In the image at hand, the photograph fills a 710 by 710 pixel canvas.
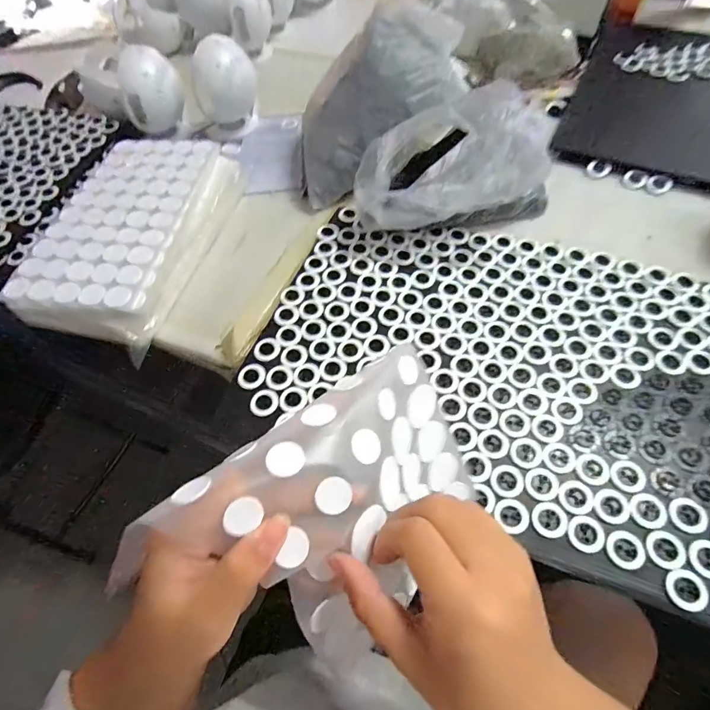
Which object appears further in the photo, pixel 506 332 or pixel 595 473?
pixel 506 332

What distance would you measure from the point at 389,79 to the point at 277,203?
0.708 ft

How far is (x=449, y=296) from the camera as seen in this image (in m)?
0.489

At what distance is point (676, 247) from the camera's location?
51.9 cm

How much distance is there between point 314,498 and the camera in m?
0.200

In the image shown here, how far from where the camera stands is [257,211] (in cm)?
60.3

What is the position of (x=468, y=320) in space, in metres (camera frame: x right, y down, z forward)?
(0.128, -0.038, 0.468)

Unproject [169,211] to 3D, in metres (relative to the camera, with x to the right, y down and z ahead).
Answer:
(-0.232, -0.179, 0.519)

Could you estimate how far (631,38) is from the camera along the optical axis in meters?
0.741

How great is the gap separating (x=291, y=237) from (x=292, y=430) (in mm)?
412

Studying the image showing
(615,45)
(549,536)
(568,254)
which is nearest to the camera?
(549,536)

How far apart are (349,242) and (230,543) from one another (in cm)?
42.9

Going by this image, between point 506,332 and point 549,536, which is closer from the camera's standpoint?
point 549,536

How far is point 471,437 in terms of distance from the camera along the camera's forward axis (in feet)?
1.303

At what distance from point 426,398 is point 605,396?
0.799ft

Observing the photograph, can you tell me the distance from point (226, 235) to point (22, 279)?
0.785 feet

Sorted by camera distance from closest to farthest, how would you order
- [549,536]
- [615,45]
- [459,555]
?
[459,555] → [549,536] → [615,45]

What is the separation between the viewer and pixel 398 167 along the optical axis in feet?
1.770

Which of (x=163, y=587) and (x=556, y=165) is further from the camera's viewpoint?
(x=556, y=165)

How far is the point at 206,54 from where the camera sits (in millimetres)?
610

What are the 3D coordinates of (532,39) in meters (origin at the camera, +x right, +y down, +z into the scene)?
(0.295, -0.524, 0.697)

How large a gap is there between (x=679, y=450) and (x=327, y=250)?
42.9 centimetres

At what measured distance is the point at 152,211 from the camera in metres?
0.521
